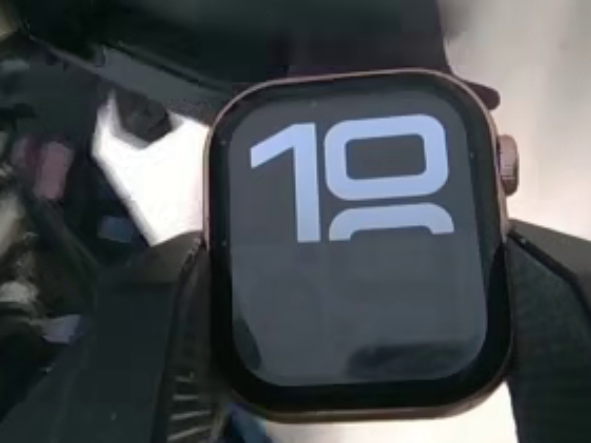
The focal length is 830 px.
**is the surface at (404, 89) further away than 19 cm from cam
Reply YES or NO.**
NO

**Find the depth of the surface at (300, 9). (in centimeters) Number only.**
11.4

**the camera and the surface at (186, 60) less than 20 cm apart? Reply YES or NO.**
YES

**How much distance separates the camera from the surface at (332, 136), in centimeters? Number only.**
9.9

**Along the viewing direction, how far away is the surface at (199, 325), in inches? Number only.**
3.4

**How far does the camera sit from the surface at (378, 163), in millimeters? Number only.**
96

